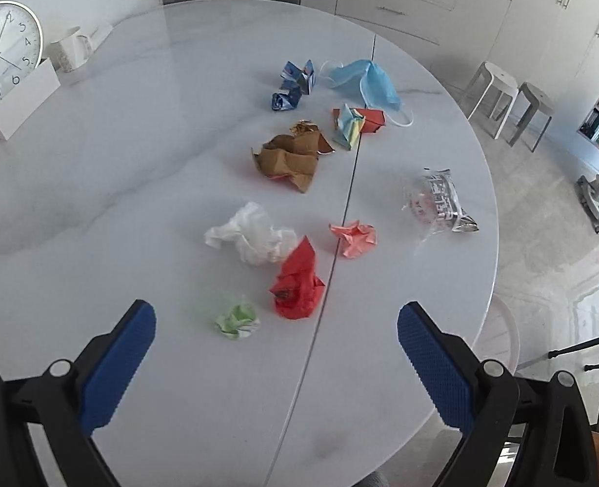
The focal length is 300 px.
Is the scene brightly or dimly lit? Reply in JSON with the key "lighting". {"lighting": "bright"}
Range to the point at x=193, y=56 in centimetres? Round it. 53 cm.
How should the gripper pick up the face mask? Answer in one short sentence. Pinch the bunched fabric gently and lift slowly so the ear loops don't snag on nearby items.
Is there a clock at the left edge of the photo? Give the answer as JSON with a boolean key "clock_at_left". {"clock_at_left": true}
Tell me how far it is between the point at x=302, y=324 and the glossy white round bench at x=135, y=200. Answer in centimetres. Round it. 26 cm.
